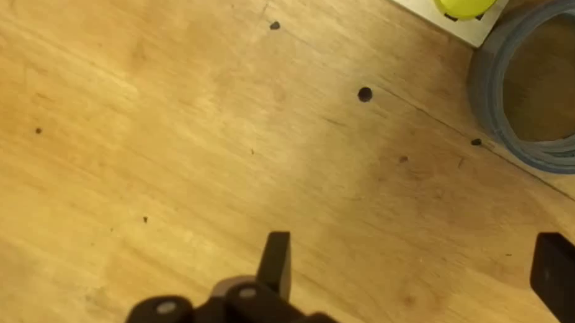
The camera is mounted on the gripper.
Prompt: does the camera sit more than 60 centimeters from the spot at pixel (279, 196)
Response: no

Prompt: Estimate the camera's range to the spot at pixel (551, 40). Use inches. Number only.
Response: 10.2

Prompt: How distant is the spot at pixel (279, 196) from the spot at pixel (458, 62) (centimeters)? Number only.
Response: 14.2

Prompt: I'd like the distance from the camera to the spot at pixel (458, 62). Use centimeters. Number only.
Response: 27.0

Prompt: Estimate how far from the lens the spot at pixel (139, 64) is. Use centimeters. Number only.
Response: 30.3

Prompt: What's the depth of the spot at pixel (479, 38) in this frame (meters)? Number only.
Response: 0.254

